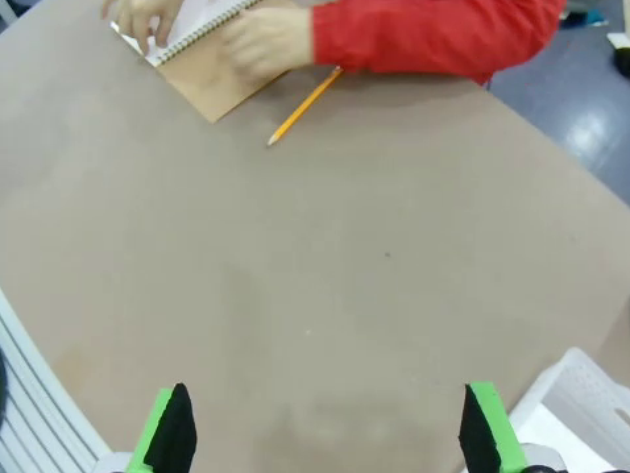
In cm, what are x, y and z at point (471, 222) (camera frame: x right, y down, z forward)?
(16.7, -1.7, 49.6)

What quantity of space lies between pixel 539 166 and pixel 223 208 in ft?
1.204

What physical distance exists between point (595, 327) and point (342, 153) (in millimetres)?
340

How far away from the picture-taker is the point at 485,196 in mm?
507

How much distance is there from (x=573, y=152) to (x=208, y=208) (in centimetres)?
149.0

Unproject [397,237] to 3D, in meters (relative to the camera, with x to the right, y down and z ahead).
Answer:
(0.085, 0.001, 0.493)

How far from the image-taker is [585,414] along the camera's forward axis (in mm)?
402

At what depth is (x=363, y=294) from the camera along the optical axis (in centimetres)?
47.2

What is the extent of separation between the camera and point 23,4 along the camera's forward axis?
6.620 feet

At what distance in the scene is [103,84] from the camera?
599mm

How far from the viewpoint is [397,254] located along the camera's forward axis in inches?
19.13

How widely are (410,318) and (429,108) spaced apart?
0.257 metres

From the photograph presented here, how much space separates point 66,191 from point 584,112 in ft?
5.802

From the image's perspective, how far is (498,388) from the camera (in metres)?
0.428

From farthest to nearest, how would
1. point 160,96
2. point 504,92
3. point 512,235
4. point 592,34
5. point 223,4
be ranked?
point 592,34, point 504,92, point 223,4, point 160,96, point 512,235

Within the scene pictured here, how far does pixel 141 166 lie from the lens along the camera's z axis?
54.3 centimetres

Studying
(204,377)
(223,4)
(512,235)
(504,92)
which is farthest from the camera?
(504,92)

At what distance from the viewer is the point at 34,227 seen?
0.523 meters

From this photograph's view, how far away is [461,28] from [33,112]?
580mm

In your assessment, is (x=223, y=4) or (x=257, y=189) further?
(x=223, y=4)

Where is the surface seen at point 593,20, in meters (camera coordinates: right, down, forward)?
(1.251, -1.007, 1.771)

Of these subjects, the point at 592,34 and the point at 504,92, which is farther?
the point at 592,34

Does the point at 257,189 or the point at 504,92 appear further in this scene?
the point at 504,92
